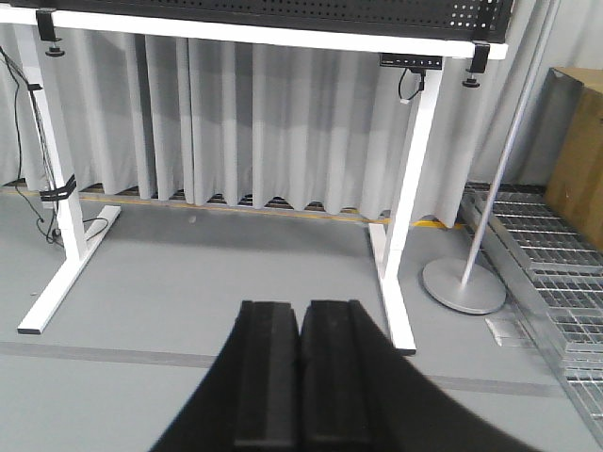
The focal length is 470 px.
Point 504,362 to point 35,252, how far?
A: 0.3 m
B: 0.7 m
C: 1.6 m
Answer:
C
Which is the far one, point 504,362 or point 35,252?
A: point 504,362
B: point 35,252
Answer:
B
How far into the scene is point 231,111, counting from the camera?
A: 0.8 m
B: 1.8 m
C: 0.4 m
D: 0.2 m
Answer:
B
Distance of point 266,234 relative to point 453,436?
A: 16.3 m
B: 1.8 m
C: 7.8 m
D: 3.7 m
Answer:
B
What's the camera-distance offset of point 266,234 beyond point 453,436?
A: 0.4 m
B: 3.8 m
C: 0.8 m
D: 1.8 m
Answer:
D
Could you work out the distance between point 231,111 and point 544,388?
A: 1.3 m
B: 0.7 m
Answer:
A
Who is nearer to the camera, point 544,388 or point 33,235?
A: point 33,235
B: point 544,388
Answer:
B
